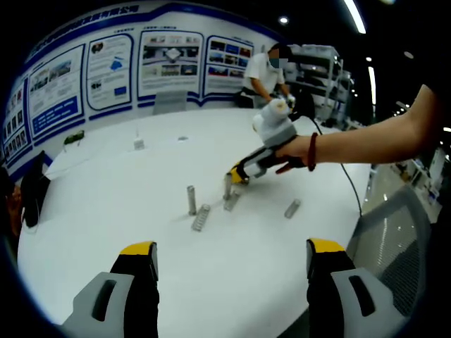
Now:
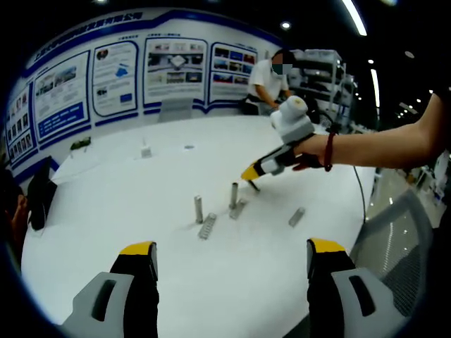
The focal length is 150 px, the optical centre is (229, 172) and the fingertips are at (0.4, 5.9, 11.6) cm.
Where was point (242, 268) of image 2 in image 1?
[237, 262]
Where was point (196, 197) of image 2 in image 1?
[189, 187]
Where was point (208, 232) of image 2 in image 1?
[201, 224]
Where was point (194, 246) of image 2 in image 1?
[188, 239]
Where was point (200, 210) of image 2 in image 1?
[193, 202]
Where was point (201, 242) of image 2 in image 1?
[195, 235]
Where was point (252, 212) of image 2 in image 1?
[247, 204]
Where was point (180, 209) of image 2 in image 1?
[172, 200]
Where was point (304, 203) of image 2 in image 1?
[299, 195]
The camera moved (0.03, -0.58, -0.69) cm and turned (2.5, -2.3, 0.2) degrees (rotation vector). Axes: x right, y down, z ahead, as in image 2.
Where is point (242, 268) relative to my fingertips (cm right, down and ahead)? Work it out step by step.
Match in image 1: (237, 262)
Lens distortion: too large to triangulate
Depth by eye ≈ 18.7 cm
Right of the camera ≈ 1.9 cm
Down from the camera ≈ 14.1 cm
From the fingertips = (right, down, depth) - fingertips = (1.9, 14.1, 18.7) - (0.4, 5.9, 11.6) = (1.5, 8.2, 7.1) cm
Between the fingers? no
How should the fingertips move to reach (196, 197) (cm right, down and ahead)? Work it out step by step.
Match in image 1: (189, 187)
Lens distortion: small
With the camera's turn undone = (189, 187) rotated by (-2.5, 2.3, -0.2) degrees = (195, 194)
Shift in y = 194 - 197 = -3 px, too small to triangulate
Depth by eye ≈ 23.4 cm
Right of the camera = (x - centre x) × depth / focal length = (196 - 229) × 23.4 / 150 = -5.1 cm
Down from the camera = (y - centre y) × depth / focal length = (197 - 172) × 23.4 / 150 = 3.9 cm
From the fingertips = (right, down, depth) - fingertips = (-5.1, 3.9, 23.4) - (0.4, 5.9, 11.6) = (-5.5, -2.0, 11.8) cm
Between the fingers? no
